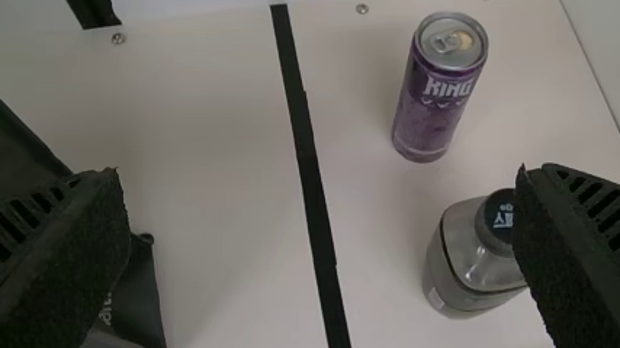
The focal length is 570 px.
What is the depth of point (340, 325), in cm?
46.7
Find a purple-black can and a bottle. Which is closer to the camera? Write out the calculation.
Purple-black can: pixel (449, 52), depth ≈ 41.2 cm
Bottle: pixel (471, 267), depth ≈ 36.4 cm
Compare the depths: 36.4 < 41.2
Closer to the camera: bottle
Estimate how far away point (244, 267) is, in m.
0.48
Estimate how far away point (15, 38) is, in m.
0.58
